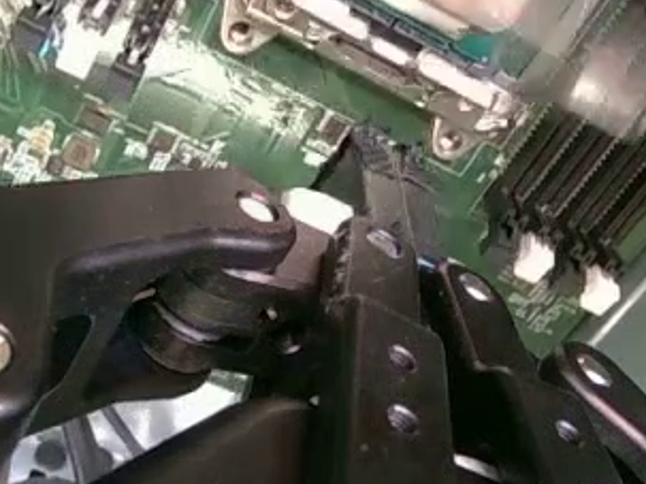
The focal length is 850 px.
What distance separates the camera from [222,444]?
0.254 ft

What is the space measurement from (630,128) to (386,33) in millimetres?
64

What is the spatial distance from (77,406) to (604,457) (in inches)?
2.36

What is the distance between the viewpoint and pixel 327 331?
99mm

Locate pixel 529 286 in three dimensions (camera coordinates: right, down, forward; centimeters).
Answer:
(5.5, 1.2, 22.7)

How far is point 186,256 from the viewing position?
100mm

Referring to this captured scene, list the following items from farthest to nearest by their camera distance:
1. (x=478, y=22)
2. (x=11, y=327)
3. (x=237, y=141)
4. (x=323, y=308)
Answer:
(x=237, y=141) → (x=478, y=22) → (x=323, y=308) → (x=11, y=327)

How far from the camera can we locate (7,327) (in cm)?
7.3

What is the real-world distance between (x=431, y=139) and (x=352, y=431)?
13.5cm

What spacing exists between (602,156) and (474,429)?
0.404ft

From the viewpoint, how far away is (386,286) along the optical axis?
113mm

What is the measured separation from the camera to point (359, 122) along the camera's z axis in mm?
200

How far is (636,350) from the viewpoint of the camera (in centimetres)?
21.4

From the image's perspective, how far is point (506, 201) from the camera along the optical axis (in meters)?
0.204

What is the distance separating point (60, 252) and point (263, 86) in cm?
11.6

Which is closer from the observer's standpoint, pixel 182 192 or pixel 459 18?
pixel 182 192

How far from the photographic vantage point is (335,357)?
3.53 inches

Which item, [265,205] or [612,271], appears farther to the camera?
[612,271]

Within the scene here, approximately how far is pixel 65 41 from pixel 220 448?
0.119 meters

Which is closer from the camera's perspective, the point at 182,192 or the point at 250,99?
the point at 182,192

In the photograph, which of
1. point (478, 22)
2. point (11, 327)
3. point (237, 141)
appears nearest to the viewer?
point (11, 327)

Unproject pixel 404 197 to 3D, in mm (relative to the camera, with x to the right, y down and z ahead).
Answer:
(14, -8, 149)

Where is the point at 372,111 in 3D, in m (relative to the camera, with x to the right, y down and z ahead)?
(0.012, -0.031, 0.199)
